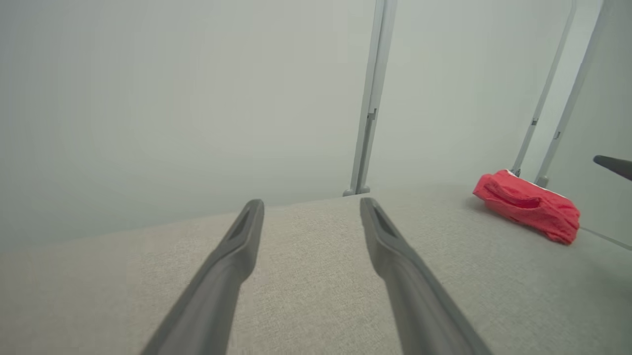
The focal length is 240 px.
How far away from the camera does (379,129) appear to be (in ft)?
2.553

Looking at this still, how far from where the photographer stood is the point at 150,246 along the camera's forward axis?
279 mm

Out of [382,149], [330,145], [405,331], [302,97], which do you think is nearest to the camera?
[405,331]

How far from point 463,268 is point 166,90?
59.7 centimetres

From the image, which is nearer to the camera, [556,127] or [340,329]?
[340,329]

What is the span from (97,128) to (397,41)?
29.85 inches

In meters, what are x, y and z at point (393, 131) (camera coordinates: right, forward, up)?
(0.257, 0.806, 0.191)

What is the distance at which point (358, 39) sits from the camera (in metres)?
0.631

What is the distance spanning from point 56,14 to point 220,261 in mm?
599

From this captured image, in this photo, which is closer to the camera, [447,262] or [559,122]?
[447,262]

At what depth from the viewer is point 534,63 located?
38.02 inches

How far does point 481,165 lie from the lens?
42.94 inches

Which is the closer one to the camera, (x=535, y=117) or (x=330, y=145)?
(x=330, y=145)

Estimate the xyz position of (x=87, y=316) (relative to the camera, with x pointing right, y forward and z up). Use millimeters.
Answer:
(-183, 185, -103)

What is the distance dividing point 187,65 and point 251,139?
20.2 cm

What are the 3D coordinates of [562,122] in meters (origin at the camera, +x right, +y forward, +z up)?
(1.082, 1.012, 0.294)

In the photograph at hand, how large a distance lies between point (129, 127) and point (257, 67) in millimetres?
298

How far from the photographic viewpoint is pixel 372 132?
77.1 cm

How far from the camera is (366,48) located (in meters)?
0.651

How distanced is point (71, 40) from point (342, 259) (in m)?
0.581

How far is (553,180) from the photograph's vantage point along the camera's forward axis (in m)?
1.064

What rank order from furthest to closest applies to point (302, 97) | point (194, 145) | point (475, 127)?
point (475, 127)
point (302, 97)
point (194, 145)

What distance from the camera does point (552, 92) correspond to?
1047 millimetres
